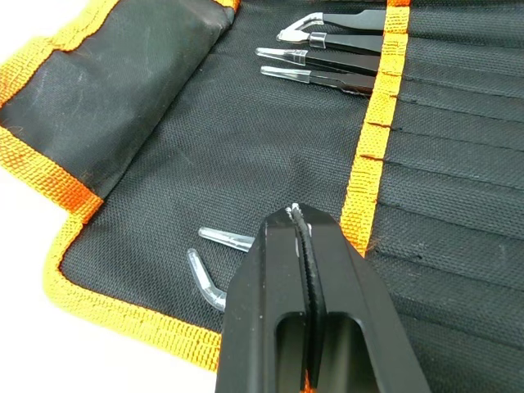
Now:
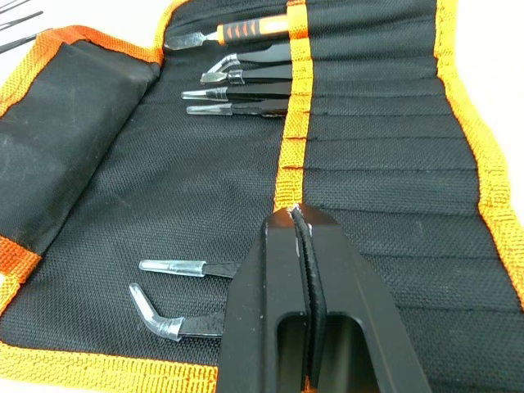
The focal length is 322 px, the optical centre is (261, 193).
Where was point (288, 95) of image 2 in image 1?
[375, 72]
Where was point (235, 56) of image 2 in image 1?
[320, 15]
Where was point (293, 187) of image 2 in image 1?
[369, 180]
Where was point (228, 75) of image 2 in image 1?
[309, 36]
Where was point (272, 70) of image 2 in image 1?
[359, 39]
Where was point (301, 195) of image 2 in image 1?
[377, 190]
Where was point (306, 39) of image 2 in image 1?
[406, 9]
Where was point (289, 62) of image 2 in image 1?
[380, 33]
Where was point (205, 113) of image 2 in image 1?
[280, 76]
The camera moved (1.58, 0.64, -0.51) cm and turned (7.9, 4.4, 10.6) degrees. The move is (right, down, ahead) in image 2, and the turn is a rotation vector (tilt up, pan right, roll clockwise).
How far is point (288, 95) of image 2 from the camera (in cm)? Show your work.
Match in image 1: (375, 72)
Lens distortion: small
With the camera's turn undone = (375, 72) rotated by (-7.9, -4.4, -10.6) degrees = (325, 107)
Shift in x = 325 - 288 = 37 px
Pixels from centre = 325 - 261 = 64 px
Depth = (focal length · move right - pixels from centre · move ahead) / shift = (322 · 1.58 - 64 · (-0.51)) / 37 = (508.76 - (-32.64)) / 37 = 541.4 / 37 = 14.6 cm
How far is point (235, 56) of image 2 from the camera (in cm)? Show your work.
Match in image 1: (320, 15)
Lens distortion: small
With the camera's turn undone = (320, 15) rotated by (-7.9, -4.4, -10.6) degrees = (265, 65)
Shift in x = 265 - 235 = 30 px
Pixels from centre = 265 - 261 = 4 px
Depth = (focal length · move right - pixels from centre · move ahead) / shift = (322 · 1.58 - 4 · (-0.51)) / 30 = (508.76 - (-2.04)) / 30 = 510.8 / 30 = 17.0 cm
